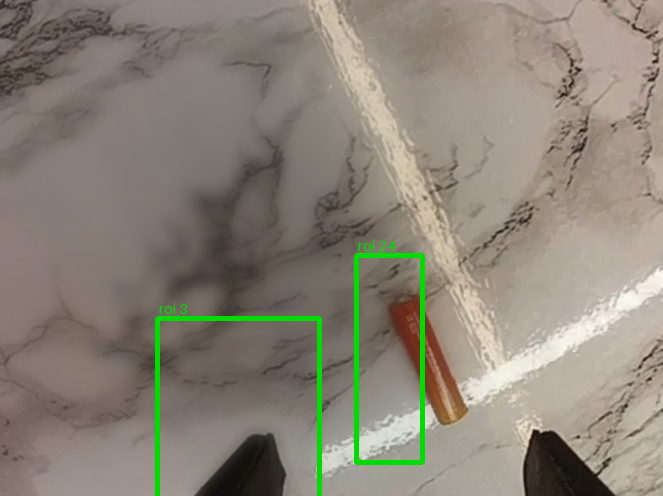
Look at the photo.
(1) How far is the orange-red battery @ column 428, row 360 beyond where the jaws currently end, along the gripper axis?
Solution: ~5.5 centimeters
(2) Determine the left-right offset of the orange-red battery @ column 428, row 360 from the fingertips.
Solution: right by 0.8 centimeters
